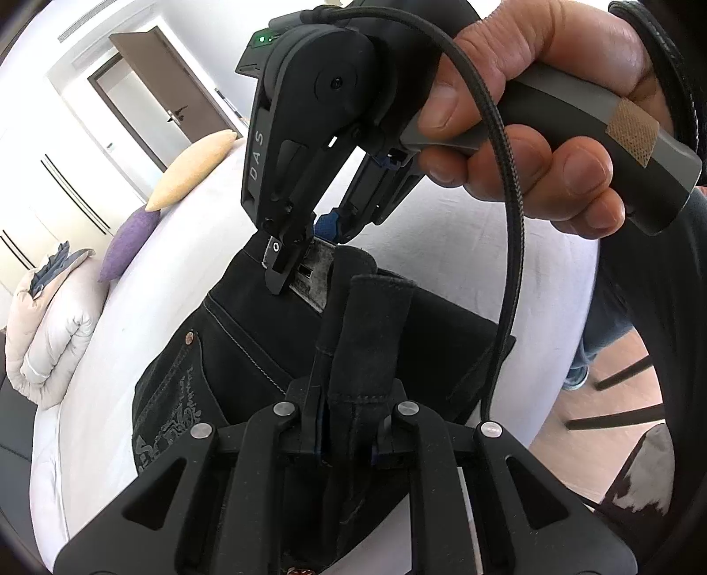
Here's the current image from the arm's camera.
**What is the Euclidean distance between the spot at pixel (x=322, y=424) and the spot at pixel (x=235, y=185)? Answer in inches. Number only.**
21.5

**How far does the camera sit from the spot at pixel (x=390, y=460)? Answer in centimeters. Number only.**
7.0

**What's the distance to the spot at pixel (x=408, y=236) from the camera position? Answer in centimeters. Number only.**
20.3

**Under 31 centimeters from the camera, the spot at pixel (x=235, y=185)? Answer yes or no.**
No.

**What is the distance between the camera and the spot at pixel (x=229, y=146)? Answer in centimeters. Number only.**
82.4

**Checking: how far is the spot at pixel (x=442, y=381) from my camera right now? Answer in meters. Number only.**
0.125

